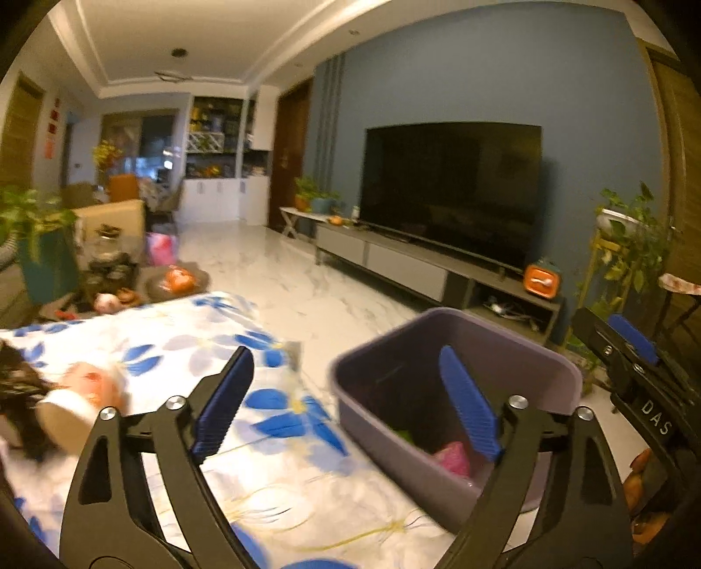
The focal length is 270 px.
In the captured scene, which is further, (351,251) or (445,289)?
(351,251)

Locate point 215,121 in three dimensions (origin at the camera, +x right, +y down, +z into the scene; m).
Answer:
(-2.298, -2.757, 3.595)

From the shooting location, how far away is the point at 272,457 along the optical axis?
14.4 cm

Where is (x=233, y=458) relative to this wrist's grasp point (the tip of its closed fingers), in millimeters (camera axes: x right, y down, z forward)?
(-74, 80, 2)

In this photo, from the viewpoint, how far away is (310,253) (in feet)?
8.884

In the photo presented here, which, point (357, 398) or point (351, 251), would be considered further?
point (351, 251)

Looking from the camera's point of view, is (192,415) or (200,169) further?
(200,169)

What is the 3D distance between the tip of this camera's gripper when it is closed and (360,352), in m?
0.129

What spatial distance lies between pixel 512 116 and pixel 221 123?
14.497 feet

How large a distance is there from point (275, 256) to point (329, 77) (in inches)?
86.88

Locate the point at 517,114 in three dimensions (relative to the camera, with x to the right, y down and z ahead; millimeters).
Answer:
(1024, -1011, 1149)

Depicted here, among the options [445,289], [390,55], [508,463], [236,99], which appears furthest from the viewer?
[236,99]

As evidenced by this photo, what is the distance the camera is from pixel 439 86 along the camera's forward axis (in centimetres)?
150.7

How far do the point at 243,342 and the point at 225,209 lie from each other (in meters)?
4.609

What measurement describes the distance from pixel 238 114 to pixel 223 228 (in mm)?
2142

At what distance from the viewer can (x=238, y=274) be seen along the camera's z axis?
2.041m

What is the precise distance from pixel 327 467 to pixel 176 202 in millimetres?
3582

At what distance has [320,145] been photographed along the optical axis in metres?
2.780

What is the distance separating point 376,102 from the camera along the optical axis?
6.647 feet

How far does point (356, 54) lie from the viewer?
2083 mm

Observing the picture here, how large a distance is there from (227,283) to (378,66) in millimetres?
2346

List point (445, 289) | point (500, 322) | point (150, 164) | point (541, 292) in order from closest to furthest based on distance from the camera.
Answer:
point (541, 292)
point (500, 322)
point (445, 289)
point (150, 164)

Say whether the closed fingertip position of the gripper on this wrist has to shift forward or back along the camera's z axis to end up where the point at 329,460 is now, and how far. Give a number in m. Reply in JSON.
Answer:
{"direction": "forward", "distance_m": 0.034}

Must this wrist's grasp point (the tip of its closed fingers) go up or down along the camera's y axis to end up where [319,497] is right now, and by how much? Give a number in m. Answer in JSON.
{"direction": "down", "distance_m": 0.099}

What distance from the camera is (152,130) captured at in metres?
3.024

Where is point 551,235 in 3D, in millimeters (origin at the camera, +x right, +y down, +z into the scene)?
(1146, -256, 1176)

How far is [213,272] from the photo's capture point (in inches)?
80.02
